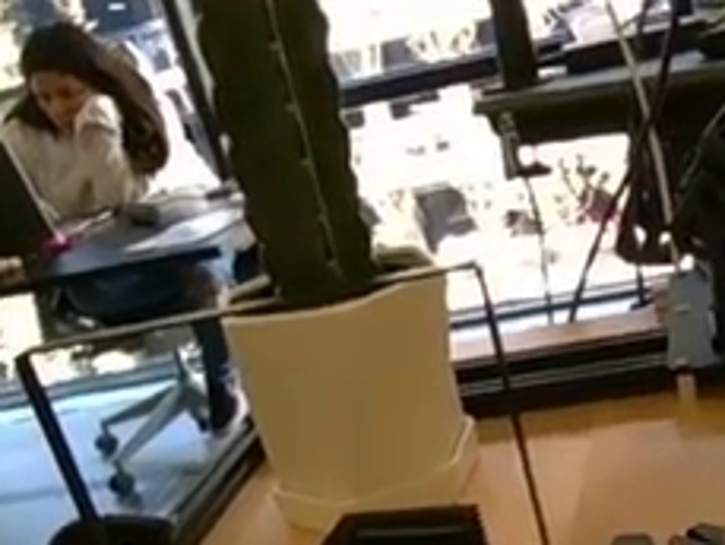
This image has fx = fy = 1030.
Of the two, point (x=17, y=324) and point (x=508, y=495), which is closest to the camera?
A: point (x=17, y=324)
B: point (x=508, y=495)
B
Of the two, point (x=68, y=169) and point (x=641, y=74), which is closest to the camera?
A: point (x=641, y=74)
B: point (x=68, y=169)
A
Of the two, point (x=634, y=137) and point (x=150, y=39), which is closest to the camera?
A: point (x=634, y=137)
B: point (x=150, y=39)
A
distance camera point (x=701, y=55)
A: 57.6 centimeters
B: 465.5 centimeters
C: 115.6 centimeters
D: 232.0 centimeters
C
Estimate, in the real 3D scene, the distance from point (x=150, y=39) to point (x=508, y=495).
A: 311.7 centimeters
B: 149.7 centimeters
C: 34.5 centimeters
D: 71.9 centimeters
A
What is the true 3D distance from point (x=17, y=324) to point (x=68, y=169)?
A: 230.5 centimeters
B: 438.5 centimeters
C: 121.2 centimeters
C
